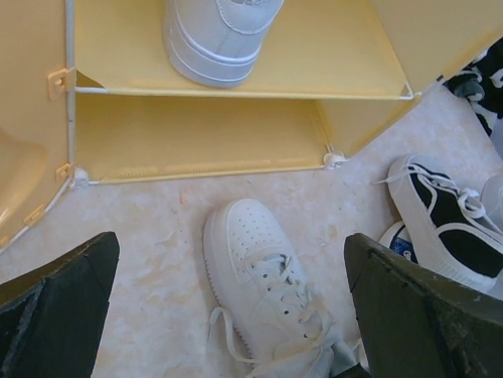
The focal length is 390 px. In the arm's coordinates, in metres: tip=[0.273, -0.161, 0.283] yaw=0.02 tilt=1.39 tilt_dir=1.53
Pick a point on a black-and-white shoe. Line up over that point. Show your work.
Black-and-white shoe: pixel (460, 245)
Spot straight below the gripper: (139, 344)
Offset right in the image ≈ 0.312 m
Offset up in the image ≈ 0.102 m
Image right, in the arm's axes = (cos(yaw), sin(yaw)) = (cos(0.02), sin(0.02)) = (1.000, 0.020)
Image up, in the arm's axes = (-sin(yaw), cos(yaw)) = (-0.020, 1.000)
Move = offset right × image right + offset up × image up = 0.312 × (1.000, 0.020) + 0.102 × (-0.020, 1.000) = (0.310, 0.108) m
New position = tip + move = (0.273, -0.161) + (0.310, 0.108) = (0.583, -0.053) m
Length of the move = √(0.310² + 0.108²) = 0.328 m
Lined up to begin with (within 0.02 m)? 0.328 ≥ 0.02, so no
